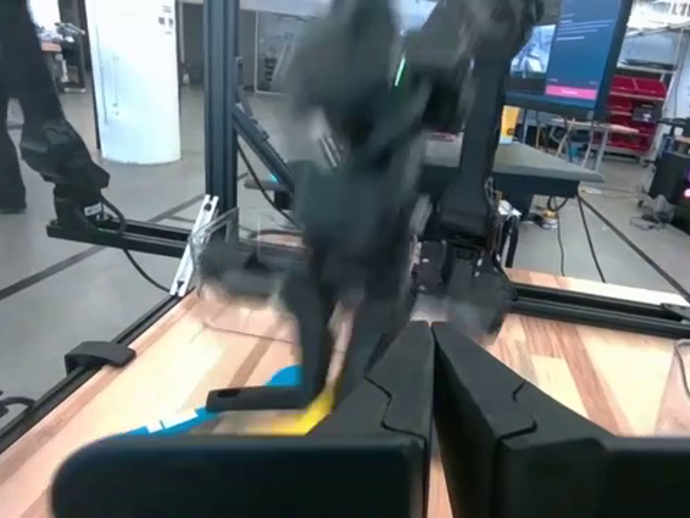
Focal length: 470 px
camera depth of pixel (568, 346): 0.59 metres.
depth of pixel (171, 206): 3.26 metres.
farther from viewpoint pixel (81, 82) vs pixel (212, 97): Pixel (81, 82).
pixel (532, 242) distance from viewpoint: 3.40 metres.
